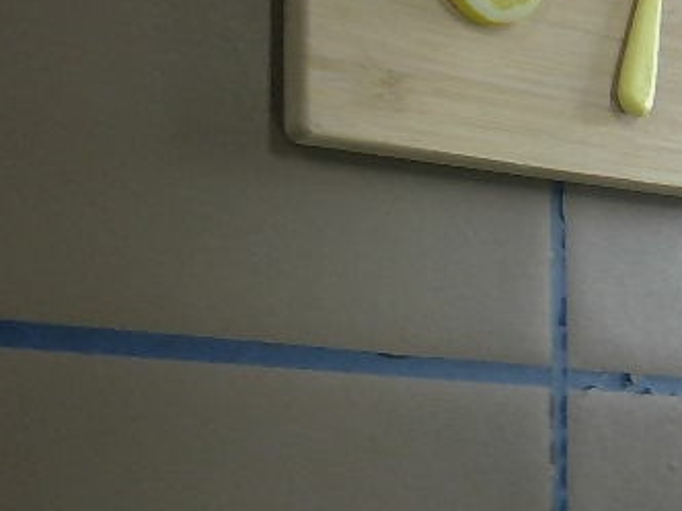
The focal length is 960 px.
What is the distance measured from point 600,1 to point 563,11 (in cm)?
2.6

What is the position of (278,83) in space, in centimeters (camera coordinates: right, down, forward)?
(-2.6, -7.1, 39.0)

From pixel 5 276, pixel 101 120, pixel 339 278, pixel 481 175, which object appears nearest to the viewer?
pixel 5 276

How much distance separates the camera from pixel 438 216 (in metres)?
0.434

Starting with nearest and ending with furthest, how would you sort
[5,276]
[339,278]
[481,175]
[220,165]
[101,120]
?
[5,276] → [101,120] → [220,165] → [339,278] → [481,175]

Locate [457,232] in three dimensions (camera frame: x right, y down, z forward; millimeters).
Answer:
(53, -10, 439)

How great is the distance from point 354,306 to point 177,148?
102mm

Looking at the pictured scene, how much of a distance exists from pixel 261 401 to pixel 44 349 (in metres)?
0.090

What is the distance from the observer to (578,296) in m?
0.478

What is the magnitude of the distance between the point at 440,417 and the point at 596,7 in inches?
8.49

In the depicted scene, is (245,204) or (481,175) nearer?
(245,204)

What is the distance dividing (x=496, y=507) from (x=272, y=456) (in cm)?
11.9

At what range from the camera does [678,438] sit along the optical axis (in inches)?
20.11

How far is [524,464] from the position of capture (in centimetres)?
45.3

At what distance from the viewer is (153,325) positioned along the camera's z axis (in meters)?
0.357

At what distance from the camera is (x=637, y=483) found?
1.613 feet

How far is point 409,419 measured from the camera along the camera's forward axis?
419mm

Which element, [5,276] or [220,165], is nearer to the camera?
[5,276]

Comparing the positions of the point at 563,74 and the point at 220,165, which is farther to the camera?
the point at 563,74

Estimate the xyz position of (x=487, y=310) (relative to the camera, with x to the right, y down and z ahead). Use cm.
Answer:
(6.7, 2.5, 44.7)

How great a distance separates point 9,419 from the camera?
0.328 m

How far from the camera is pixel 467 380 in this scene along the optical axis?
0.438 meters

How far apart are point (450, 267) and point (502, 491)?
0.104 m
